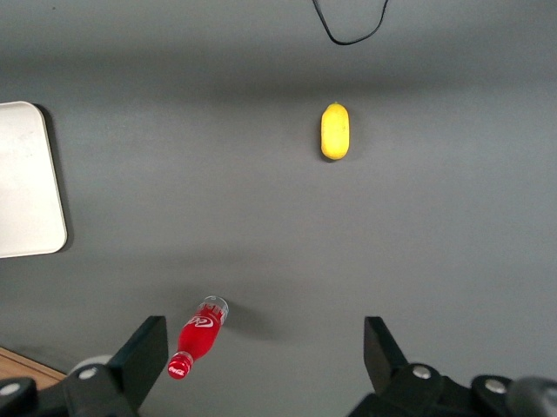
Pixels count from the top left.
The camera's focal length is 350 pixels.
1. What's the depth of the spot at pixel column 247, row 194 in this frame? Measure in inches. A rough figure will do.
23 in
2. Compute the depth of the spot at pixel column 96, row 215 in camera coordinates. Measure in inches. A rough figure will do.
23 in
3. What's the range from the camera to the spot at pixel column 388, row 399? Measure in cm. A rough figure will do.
9 cm
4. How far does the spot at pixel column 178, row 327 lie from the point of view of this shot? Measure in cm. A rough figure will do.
63 cm
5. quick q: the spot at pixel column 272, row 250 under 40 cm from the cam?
no
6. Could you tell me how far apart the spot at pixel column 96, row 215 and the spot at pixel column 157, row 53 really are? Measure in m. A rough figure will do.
0.29 m
